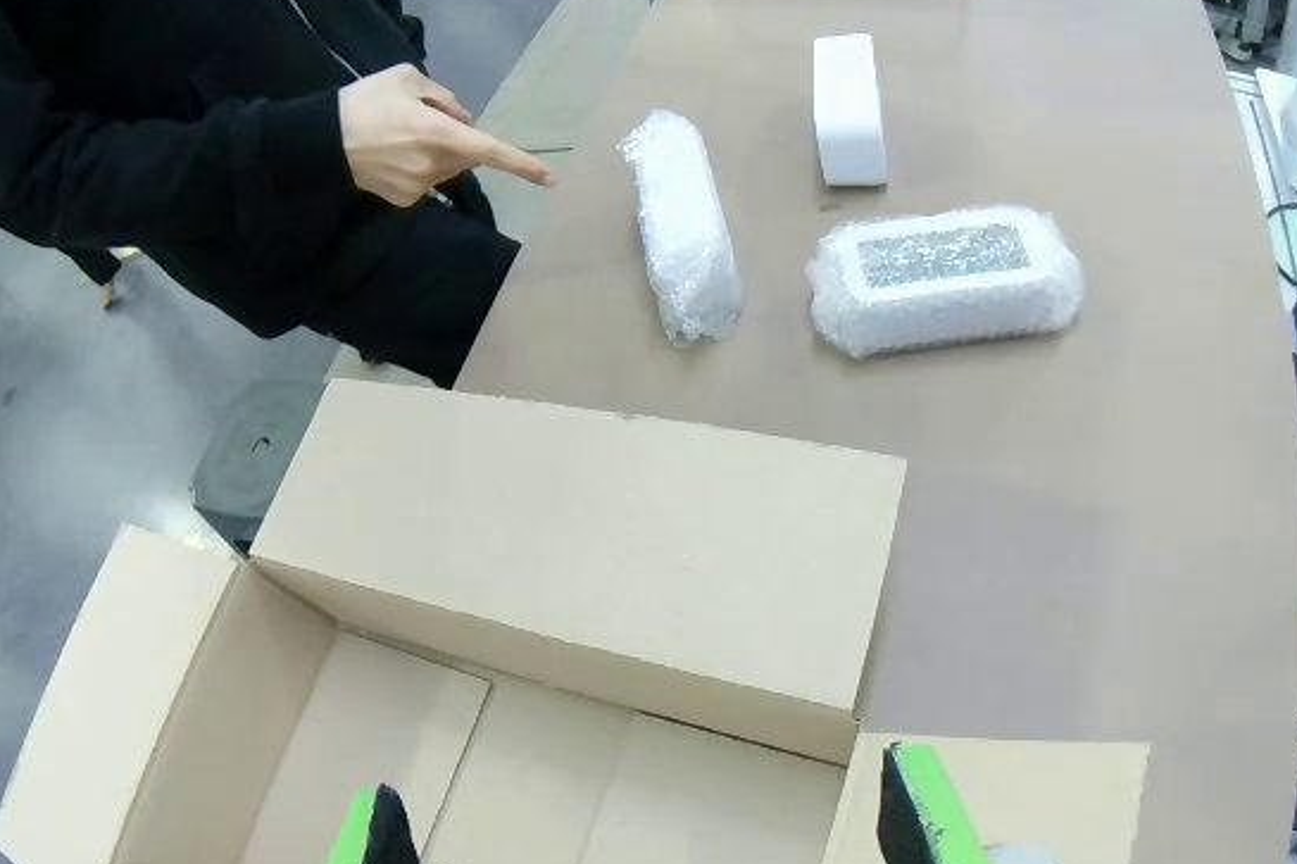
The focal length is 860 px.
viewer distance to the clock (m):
0.546
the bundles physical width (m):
0.055
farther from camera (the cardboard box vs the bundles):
bundles
